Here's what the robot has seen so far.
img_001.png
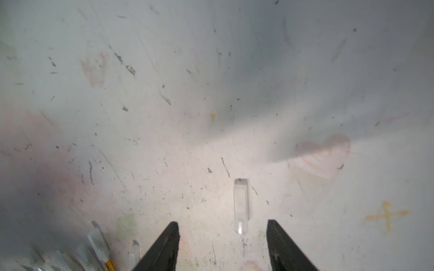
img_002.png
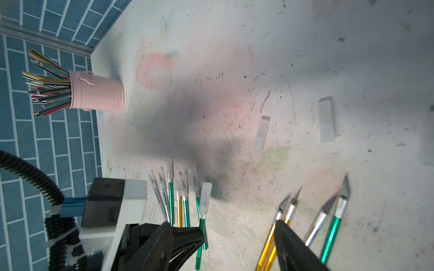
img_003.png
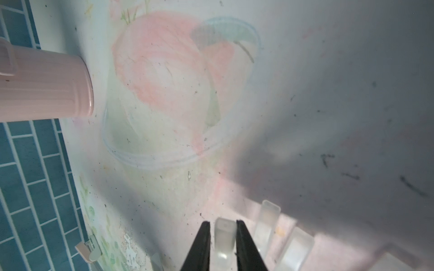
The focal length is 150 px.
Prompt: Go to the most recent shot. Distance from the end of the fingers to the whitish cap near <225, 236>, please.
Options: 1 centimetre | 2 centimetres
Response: 1 centimetre

